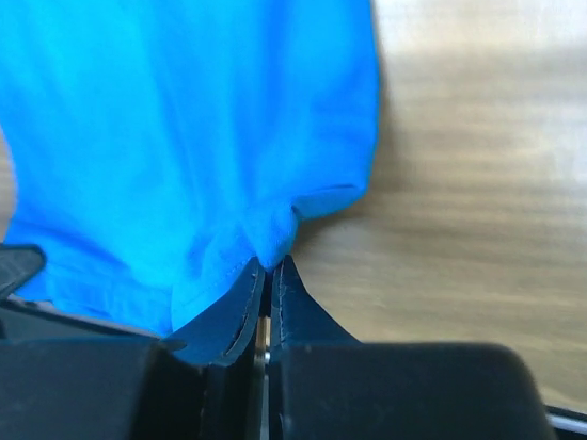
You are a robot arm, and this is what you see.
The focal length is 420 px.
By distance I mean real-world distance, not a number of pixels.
| Euclidean the spot at pixel 505,250–the spot at pixel 338,111 | 8.3 centimetres. |
| the spot at pixel 338,111 vs the spot at pixel 96,121 farther | The spot at pixel 96,121. |
| the spot at pixel 505,250 observed depth | 16.1 centimetres. |
| estimated 3D distance, the spot at pixel 202,14 to the spot at pixel 96,121 | 8.4 centimetres. |
| far object the spot at pixel 516,114 vs the spot at pixel 202,14 | The spot at pixel 202,14. |
| depth of the spot at pixel 297,75 | 16.0 centimetres. |
| sensor-to-spot at pixel 281,233 distance | 15.2 centimetres. |
| spatial distance the spot at pixel 281,233 to the spot at pixel 297,75 | 6.1 centimetres. |
